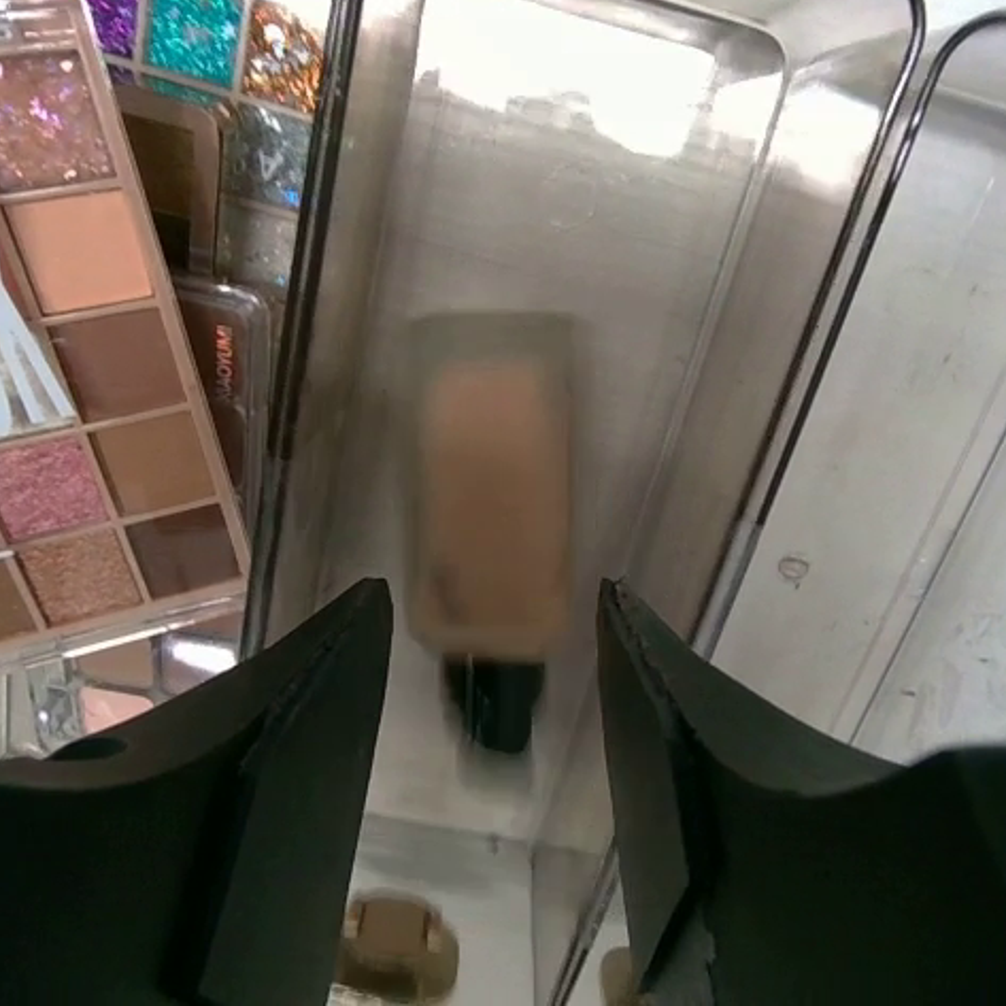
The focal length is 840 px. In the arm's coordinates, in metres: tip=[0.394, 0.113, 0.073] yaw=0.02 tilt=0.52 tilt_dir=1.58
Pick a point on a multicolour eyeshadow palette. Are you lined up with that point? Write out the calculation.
Multicolour eyeshadow palette: pixel (43, 500)
Spot straight below the gripper: (497, 536)
Error right in the image: about -0.078 m
Error up in the image: about 0.019 m
Image right, in the arm's axes = (cos(yaw), sin(yaw)) = (cos(0.02), sin(0.02)) = (1.000, 0.020)
Image up, in the arm's axes = (-sin(yaw), cos(yaw)) = (-0.020, 1.000)
Move = error right * image right + error up * image up = -0.078 * (1.000, 0.020) + 0.019 * (-0.020, 1.000) = (-0.078, 0.017) m
Target = tip + move = (0.394, 0.113) + (-0.078, 0.017) = (0.316, 0.130) m
Distance to move = sqrt((-0.078)^2 + 0.017^2) = 0.080 m
Lined up (within 0.02 m)? 0.080 >= 0.02, so no
